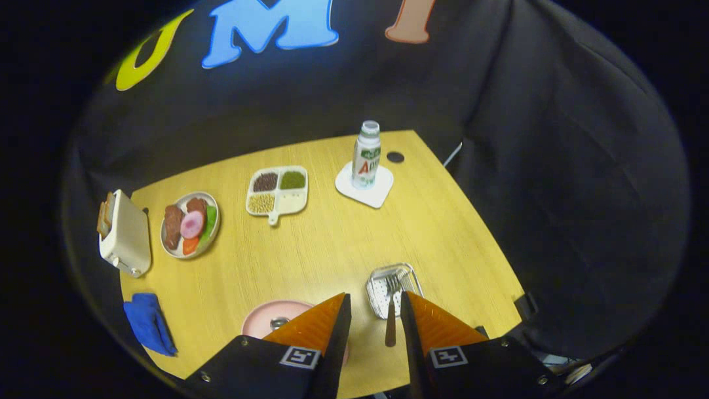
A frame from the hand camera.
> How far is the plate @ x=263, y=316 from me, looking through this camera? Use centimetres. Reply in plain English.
The z-distance from the camera to the plate @ x=263, y=316 is 31 centimetres.
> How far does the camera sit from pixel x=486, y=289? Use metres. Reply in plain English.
The estimated depth of pixel x=486, y=289 from the camera is 0.37 metres.
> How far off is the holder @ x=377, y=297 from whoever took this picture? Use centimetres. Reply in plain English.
In this image, the depth of the holder @ x=377, y=297 is roughly 36 centimetres.
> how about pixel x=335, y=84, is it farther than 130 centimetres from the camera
No
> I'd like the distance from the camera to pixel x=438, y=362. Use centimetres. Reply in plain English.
The camera is separated from pixel x=438, y=362 by 5 centimetres.
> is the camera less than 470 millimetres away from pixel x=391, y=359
Yes
